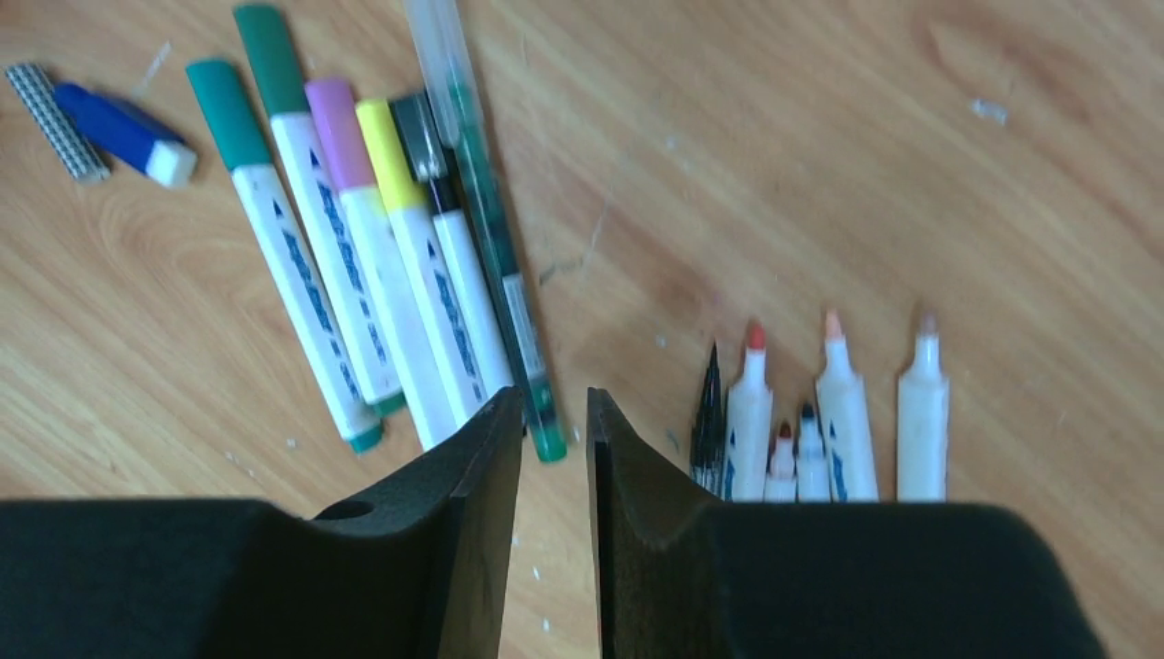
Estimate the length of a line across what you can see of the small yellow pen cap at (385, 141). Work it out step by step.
True size ≈ 3.0 cm
Endpoints: (373, 100), (406, 206)
Size in the image = √((406 - 373)² + (206 - 100)²) = 111 px
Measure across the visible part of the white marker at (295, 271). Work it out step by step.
True size ≈ 12.2 cm
Endpoints: (206, 60), (369, 446)
Size in the image = √((369 - 206)² + (446 - 60)²) = 419 px
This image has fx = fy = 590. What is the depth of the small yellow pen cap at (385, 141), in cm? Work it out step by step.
Depth = focal length × true size / size in the image = 590 × 3.0 / 111 = 15.9 cm
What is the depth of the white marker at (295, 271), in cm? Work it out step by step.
Depth = focal length × true size / size in the image = 590 × 12.2 / 419 = 17.2 cm
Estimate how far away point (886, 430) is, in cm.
17.3
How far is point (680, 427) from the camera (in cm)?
18.1
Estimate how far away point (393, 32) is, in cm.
16.5
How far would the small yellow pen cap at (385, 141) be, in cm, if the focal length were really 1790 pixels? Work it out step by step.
Depth = focal length × true size / size in the image = 1790 × 3.0 / 111 = 48.4 cm
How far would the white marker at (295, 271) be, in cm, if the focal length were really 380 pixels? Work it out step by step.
Depth = focal length × true size / size in the image = 380 × 12.2 / 419 = 11.1 cm
